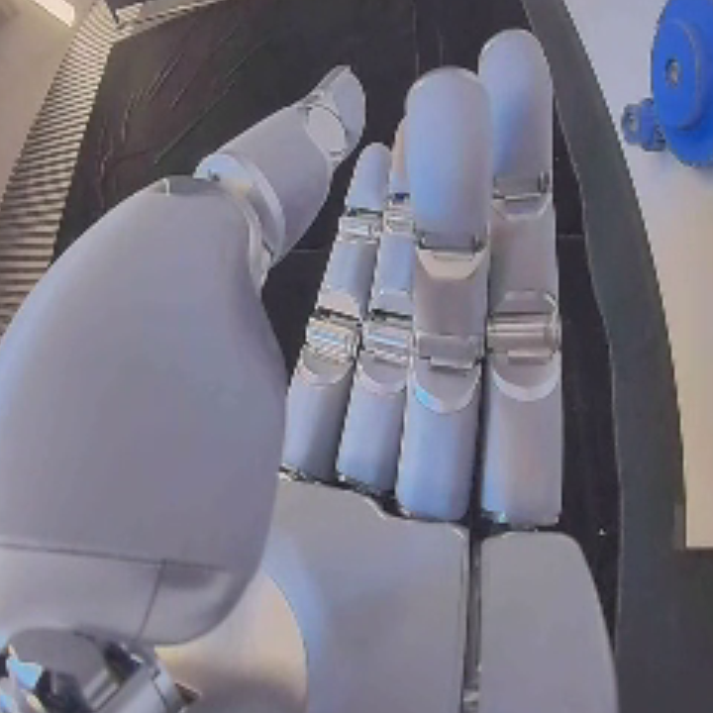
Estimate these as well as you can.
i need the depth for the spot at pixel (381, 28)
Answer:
85.7 cm
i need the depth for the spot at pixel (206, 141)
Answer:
89.5 cm
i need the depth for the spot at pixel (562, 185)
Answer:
73.1 cm
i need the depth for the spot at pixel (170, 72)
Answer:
101.3 cm
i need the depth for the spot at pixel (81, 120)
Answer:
107.5 cm
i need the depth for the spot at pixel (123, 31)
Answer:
116.6 cm
